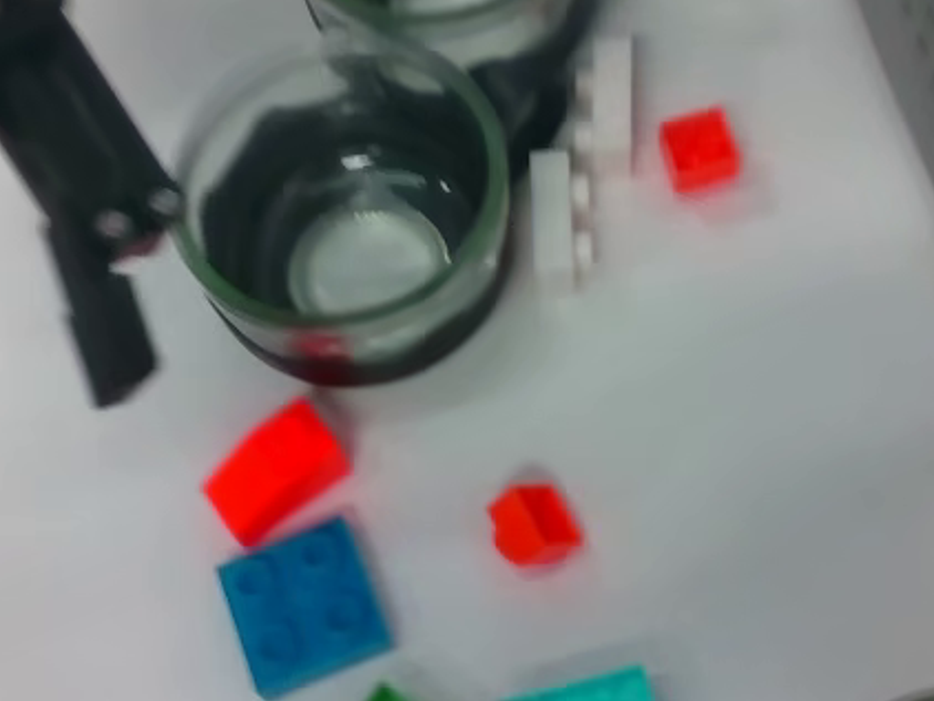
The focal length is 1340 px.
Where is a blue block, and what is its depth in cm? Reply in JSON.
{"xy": [304, 607], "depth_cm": 29.1}
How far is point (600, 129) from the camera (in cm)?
32.7
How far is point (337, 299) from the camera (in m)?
0.329
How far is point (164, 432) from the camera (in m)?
0.321
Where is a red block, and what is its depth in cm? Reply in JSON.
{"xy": [288, 458], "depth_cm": 29.8}
